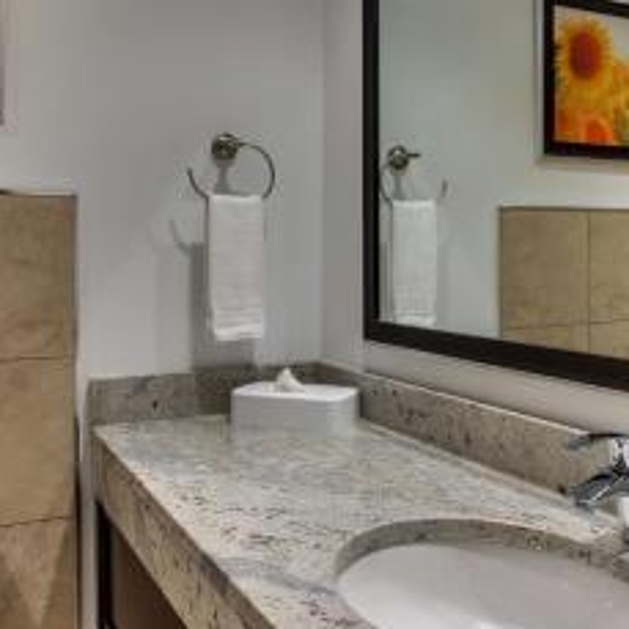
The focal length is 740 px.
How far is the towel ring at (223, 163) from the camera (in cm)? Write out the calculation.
Endpoints: (186, 168), (276, 168)
Physical span: about 20.7 cm
Span in pixels = 276 - 186 = 90 px
Depth = focal length * physical span / span in pixels = 740 * 20.7 / 90 = 170.2 cm
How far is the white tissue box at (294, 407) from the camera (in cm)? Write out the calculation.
Endpoints: (230, 404), (358, 409)
Physical span: about 26.4 cm
Span in pixels = sqrt((358 - 230)^2 + (409 - 404)^2) = 128 px
Depth = focal length * physical span / span in pixels = 740 * 26.4 / 128 = 152.6 cm
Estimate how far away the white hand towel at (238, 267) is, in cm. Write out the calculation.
Endpoints: (235, 193), (236, 341)
Physical span: about 32.2 cm
Span in pixels = sqrt((236 - 235)^2 + (341 - 193)^2) = 148 px
Depth = focal length * physical span / span in pixels = 740 * 32.2 / 148 = 161.0 cm
